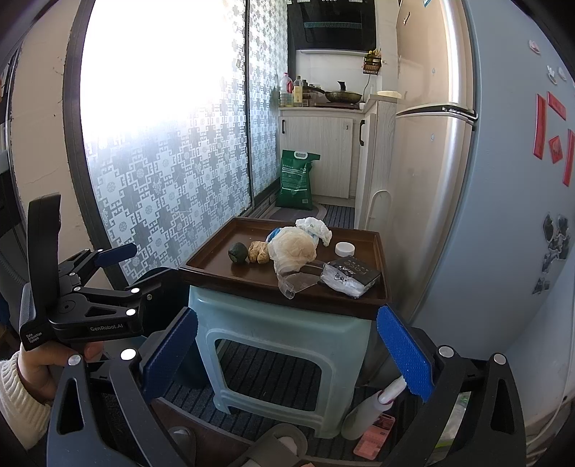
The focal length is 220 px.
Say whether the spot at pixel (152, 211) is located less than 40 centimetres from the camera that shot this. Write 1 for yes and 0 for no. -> 0
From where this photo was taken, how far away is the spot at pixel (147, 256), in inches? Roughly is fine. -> Close to 24 inches.
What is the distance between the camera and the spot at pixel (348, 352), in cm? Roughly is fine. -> 24 centimetres, roughly.
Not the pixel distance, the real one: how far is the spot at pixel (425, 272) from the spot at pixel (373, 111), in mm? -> That's roughly 566 millimetres.
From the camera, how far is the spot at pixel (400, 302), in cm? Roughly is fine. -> Depth: 34 centimetres.
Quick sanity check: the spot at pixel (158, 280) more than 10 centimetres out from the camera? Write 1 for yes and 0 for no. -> 1
